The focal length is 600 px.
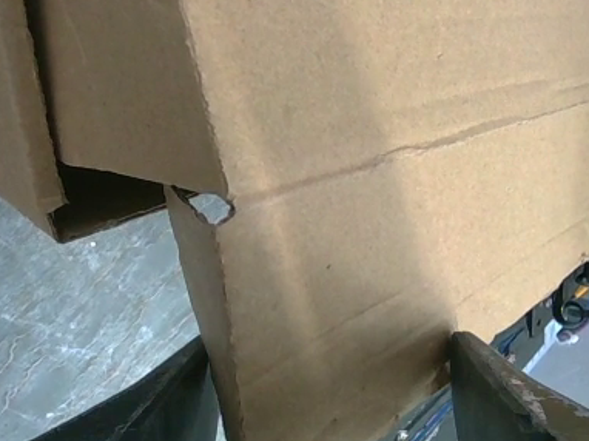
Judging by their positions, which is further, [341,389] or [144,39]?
[341,389]

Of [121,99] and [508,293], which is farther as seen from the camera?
[508,293]

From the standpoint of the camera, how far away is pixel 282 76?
9.5 cm

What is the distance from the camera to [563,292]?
47.0cm

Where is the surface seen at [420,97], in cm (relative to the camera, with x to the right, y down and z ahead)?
(2.5, -2.4, 12.1)

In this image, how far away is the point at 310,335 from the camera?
0.352 ft

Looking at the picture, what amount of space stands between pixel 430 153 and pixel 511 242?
0.162 ft

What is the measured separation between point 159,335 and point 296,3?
160mm

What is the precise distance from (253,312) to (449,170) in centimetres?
5.9

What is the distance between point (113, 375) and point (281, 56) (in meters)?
0.160

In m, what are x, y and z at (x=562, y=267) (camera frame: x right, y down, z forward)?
(0.088, 0.015, 0.192)

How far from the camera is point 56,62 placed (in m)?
0.108

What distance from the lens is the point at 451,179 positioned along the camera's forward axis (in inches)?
5.20

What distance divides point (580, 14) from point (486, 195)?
0.071 m

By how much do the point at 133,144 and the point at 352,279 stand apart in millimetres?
45

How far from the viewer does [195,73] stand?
3.30 inches

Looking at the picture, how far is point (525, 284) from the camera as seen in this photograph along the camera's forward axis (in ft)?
0.564

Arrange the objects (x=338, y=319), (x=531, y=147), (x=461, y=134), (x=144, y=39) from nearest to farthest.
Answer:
1. (x=144, y=39)
2. (x=338, y=319)
3. (x=461, y=134)
4. (x=531, y=147)

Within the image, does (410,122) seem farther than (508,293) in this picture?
No

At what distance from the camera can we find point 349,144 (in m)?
0.107

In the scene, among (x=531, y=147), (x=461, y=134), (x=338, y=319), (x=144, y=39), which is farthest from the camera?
(x=531, y=147)

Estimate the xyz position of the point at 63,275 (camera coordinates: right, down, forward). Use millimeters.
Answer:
(-73, 18, 196)

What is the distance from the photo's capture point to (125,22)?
0.090 metres
